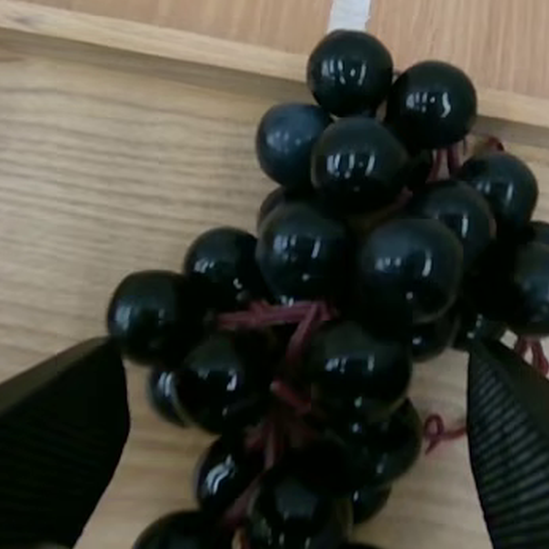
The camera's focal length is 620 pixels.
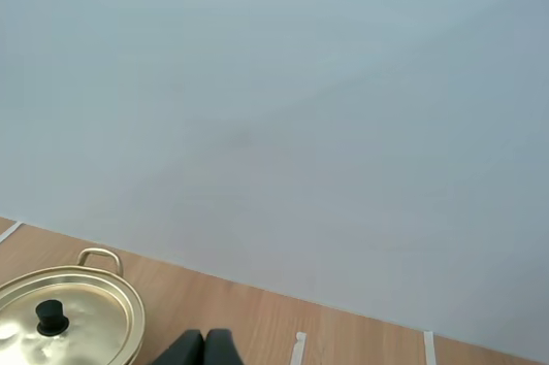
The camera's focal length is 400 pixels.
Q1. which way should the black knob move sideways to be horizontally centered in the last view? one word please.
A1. right

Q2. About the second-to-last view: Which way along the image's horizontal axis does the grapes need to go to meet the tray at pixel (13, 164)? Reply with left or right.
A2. left

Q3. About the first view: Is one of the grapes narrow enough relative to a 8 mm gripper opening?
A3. no

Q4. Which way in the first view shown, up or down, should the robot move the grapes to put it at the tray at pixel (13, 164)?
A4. up

